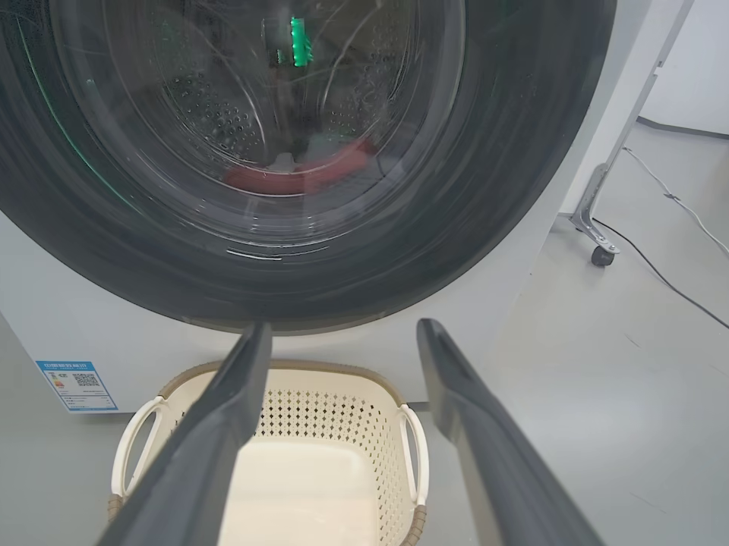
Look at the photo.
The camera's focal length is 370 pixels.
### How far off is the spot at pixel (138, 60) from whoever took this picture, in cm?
28.2

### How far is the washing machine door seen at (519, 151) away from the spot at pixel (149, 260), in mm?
325

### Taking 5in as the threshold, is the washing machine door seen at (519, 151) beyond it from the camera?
yep

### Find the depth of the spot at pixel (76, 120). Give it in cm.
26.9

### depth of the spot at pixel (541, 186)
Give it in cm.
31.4

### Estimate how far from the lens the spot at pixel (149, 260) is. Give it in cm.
31.8

